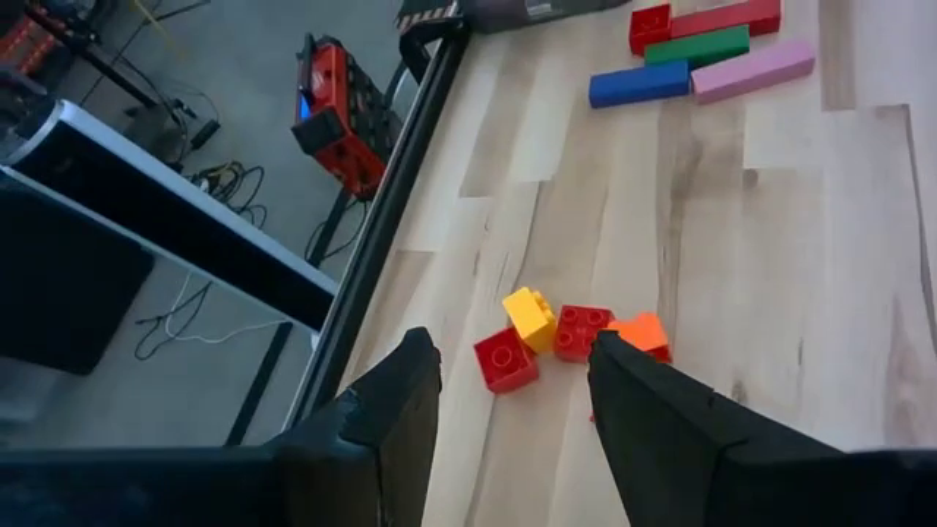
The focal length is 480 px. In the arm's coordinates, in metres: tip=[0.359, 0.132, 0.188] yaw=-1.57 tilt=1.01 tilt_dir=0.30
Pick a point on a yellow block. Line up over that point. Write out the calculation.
Yellow block: pixel (524, 305)
Spot straight below the gripper: (644, 484)
Error right in the picture ≈ -0.049 m
Error up in the picture ≈ 0.104 m
Picture right, in the arm's axes = (cos(yaw), sin(yaw)) = (cos(-1.57), sin(-1.57)) = (0.001, -1.000)
Picture up, in the arm's axes = (-sin(yaw), cos(yaw)) = (1.000, 0.001)
Move = error right · picture right + error up · picture up = -0.049 · (0.001, -1.000) + 0.104 · (1.000, 0.001) = (0.104, 0.049) m
New position = tip + move = (0.359, 0.132) + (0.104, 0.049) = (0.463, 0.181) m
Length of the move = √(0.104² + 0.049²) = 0.115 m
Lined up before the move (within 0.02 m)? 0.115 ≥ 0.02, so no
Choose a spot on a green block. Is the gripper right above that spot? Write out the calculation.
Green block: pixel (707, 49)
Spot straight below the gripper: (644, 484)
Error right in the picture ≈ 0.107 m
Error up in the picture ≈ 0.293 m
Picture right, in the arm's axes = (cos(yaw), sin(yaw)) = (cos(-1.57), sin(-1.57)) = (0.001, -1.000)
Picture up, in the arm's axes = (-sin(yaw), cos(yaw)) = (1.000, 0.001)
Move = error right · picture right + error up · picture up = 0.107 · (0.001, -1.000) + 0.293 · (1.000, 0.001) = (0.293, -0.107) m
New position = tip + move = (0.359, 0.132) + (0.293, -0.107) = (0.652, 0.025) m
Length of the move = √(0.293² + (-0.107)²) = 0.312 m
Lined up (within 0.02 m)? 0.312 ≥ 0.02, so no
